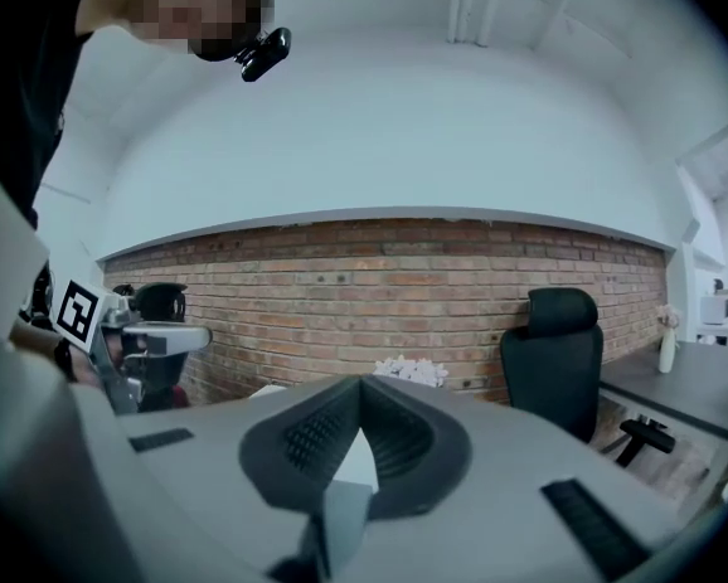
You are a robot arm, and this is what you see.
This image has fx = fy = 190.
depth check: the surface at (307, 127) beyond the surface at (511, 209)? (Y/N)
Y
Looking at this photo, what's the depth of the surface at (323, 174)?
62.9 cm
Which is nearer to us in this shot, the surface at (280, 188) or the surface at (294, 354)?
The surface at (280, 188)
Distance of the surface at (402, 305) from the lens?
71.7 cm
